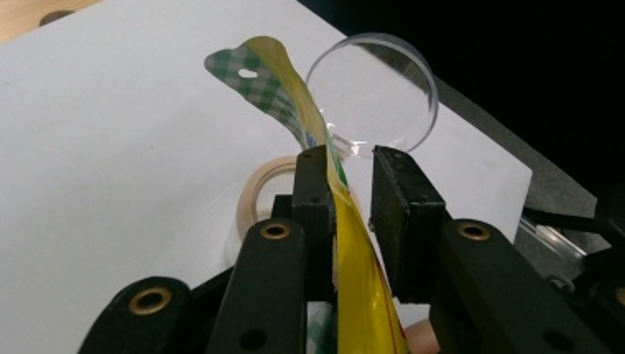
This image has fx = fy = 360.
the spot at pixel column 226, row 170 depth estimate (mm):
323
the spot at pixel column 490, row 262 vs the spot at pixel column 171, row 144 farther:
spot at pixel column 171, row 144
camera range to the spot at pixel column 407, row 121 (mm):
212
